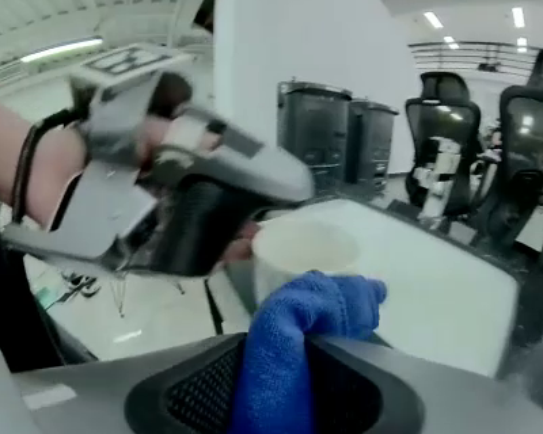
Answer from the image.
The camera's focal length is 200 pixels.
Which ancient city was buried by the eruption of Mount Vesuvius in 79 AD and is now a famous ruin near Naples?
Pompeii
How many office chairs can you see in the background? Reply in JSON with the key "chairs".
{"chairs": 2}
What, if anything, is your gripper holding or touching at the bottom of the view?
It is holding a blue cloth.
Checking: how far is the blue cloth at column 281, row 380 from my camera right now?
Maybe 0.075 m.
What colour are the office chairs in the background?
Black
